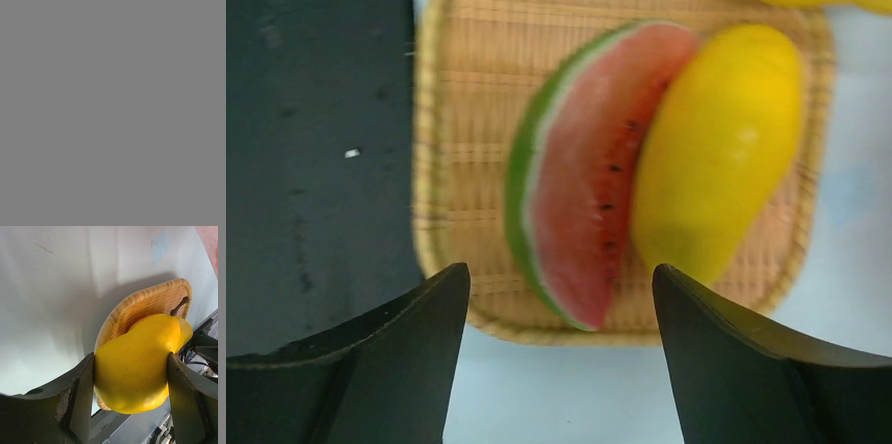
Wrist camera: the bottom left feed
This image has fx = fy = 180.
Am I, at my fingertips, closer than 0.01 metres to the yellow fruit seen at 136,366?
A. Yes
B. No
B
